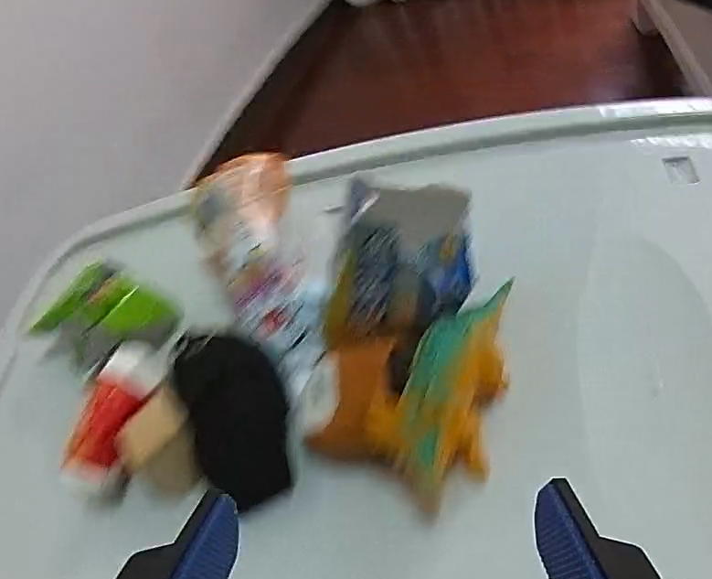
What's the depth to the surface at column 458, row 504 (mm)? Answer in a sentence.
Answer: From where the picture was taken, the surface at column 458, row 504 is about 214 mm away.
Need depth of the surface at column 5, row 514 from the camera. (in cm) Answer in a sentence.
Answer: The estimated depth of the surface at column 5, row 514 from the camera is 30.0 cm.
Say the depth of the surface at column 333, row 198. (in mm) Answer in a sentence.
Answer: In camera coordinates, the surface at column 333, row 198 has a depth of 392 mm.
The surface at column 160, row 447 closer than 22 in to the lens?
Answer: yes
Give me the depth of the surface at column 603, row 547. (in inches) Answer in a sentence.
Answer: In this image, the depth of the surface at column 603, row 547 is roughly 3.2 in.
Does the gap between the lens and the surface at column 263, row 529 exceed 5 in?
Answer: yes
